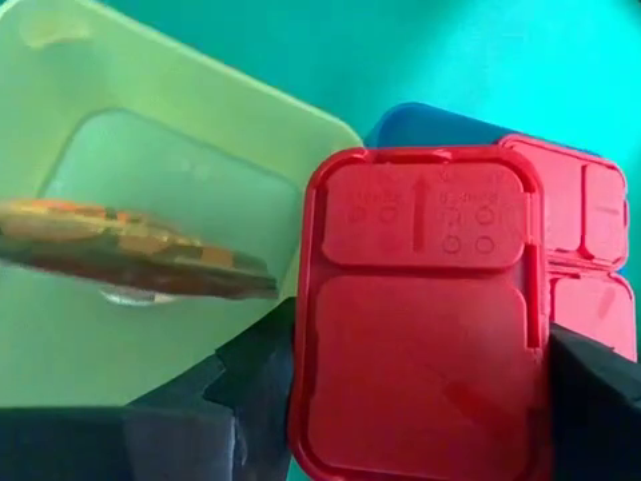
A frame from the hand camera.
**Question:** the point at column 199, row 237 further than 10 centimetres from cam
**Answer:** yes

**Question:** By what amount is the point at column 636, row 218 deeper than the point at column 262, row 384?
**Answer:** I'd say 20.1 centimetres.

**Question:** Would you say the point at column 67, row 404 sits under 10 centimetres away from the camera?
**Answer:** no

